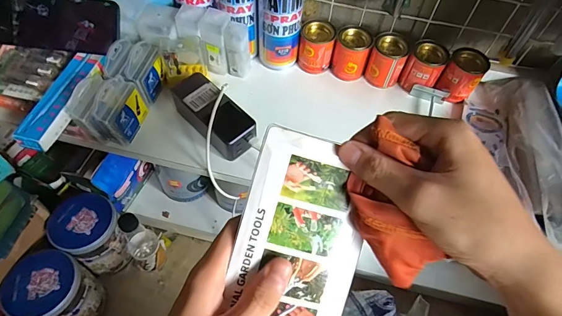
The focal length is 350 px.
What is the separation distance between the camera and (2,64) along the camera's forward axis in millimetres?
503

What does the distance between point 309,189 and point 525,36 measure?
1.445ft

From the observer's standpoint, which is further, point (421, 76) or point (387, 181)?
point (421, 76)

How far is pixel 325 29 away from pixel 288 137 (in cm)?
36.8

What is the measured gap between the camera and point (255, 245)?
0.813 feet

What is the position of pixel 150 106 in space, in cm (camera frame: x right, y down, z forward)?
(-19.7, -7.8, 53.4)

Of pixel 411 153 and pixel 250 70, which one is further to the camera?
pixel 250 70

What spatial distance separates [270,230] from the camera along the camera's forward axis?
0.809ft

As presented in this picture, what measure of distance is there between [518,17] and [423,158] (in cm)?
44.1

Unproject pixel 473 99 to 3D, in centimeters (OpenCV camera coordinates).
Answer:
(31.4, -9.5, 57.6)

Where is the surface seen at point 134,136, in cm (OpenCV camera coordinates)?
(-21.1, -3.1, 50.8)

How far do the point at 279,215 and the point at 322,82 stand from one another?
38.7cm

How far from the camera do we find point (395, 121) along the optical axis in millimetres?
240

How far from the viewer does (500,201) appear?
0.203 m

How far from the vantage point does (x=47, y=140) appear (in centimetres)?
44.5

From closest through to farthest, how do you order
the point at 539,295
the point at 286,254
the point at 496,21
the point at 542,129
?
the point at 539,295 < the point at 286,254 < the point at 542,129 < the point at 496,21

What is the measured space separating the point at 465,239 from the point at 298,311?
0.124m

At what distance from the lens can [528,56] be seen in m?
0.571

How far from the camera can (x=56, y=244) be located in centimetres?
62.4

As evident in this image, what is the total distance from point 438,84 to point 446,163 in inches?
15.74

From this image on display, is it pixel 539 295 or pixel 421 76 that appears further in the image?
pixel 421 76

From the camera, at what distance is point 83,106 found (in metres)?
0.483

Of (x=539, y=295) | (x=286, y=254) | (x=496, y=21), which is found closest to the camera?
(x=539, y=295)
